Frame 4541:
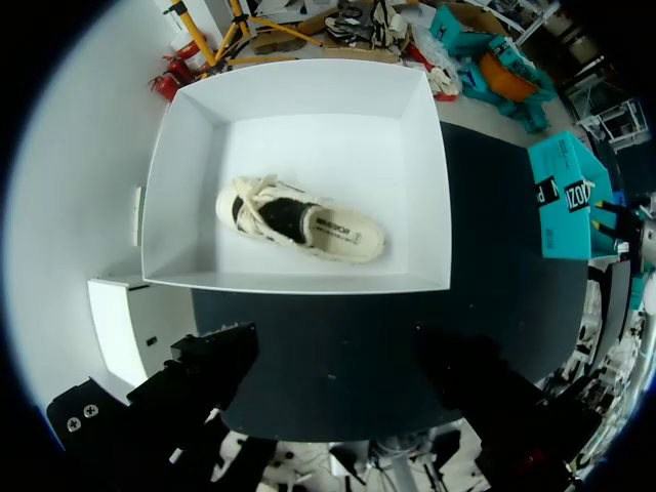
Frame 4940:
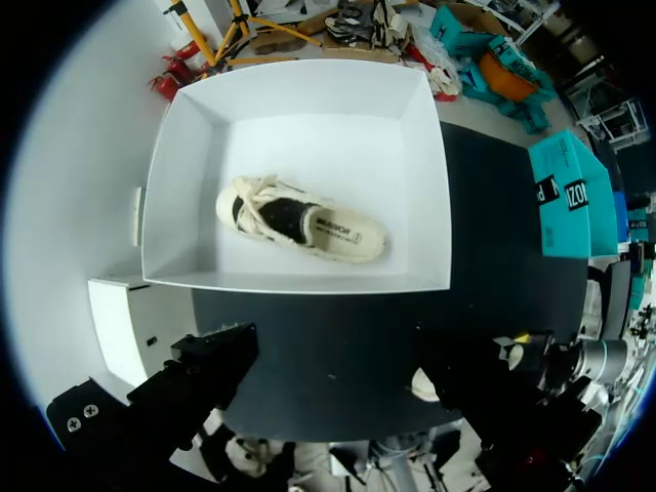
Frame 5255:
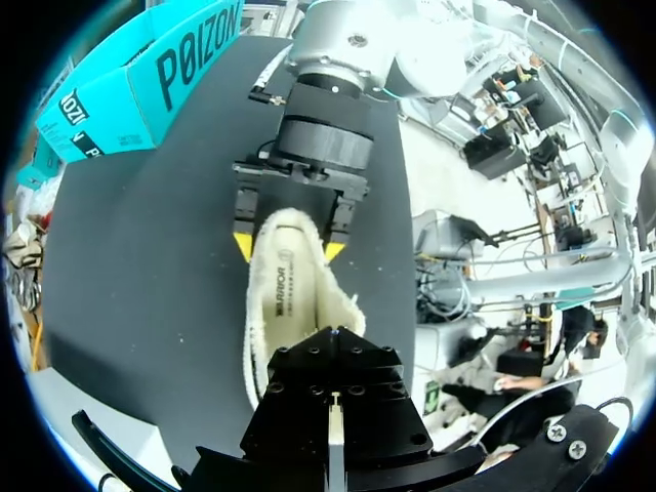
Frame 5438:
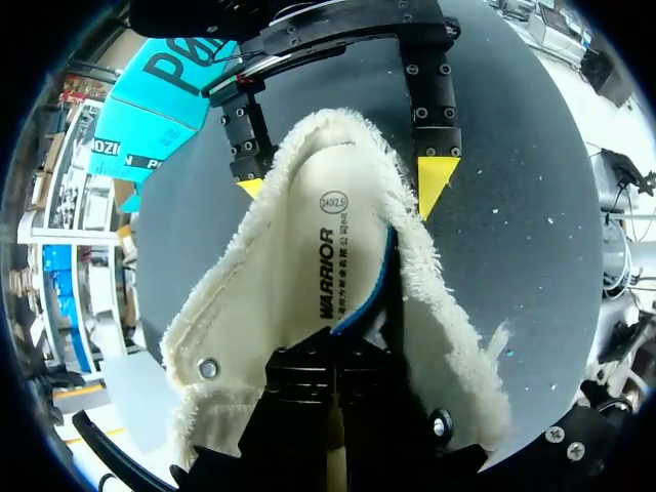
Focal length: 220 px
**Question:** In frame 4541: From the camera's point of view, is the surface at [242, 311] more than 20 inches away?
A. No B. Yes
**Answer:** A.

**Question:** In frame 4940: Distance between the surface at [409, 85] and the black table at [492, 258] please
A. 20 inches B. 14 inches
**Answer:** B.

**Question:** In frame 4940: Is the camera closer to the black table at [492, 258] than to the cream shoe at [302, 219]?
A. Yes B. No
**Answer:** B.

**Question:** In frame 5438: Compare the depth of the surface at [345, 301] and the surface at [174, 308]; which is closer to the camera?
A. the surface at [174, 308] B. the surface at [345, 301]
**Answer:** B.

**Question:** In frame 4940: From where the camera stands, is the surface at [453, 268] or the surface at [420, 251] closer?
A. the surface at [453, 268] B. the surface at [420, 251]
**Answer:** B.

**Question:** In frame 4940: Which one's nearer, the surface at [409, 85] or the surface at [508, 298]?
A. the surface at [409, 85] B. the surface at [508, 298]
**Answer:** A.

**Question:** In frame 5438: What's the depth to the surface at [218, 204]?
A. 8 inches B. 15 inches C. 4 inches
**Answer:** A.

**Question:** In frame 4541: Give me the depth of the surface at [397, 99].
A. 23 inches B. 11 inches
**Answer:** B.

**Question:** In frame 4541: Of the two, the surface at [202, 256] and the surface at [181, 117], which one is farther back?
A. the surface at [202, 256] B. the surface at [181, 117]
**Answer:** A.

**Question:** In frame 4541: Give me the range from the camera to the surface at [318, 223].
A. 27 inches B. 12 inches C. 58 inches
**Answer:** B.

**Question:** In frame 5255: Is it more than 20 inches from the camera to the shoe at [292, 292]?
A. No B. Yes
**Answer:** A.

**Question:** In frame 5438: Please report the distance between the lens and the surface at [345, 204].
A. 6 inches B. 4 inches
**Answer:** B.

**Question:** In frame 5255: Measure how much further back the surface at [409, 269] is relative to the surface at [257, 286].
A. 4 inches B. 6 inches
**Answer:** B.

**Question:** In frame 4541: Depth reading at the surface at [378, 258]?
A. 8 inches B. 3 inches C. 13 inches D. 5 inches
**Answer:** C.

